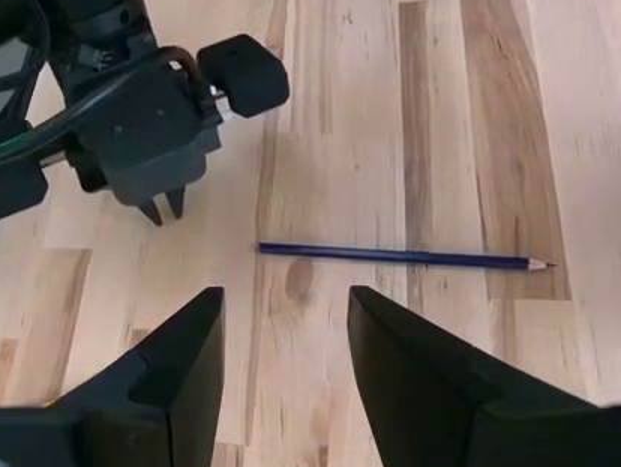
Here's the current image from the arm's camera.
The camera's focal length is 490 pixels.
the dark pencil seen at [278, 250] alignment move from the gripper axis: right: 1 centimetre; down: 7 centimetres
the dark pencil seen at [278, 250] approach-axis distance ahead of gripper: 20 centimetres
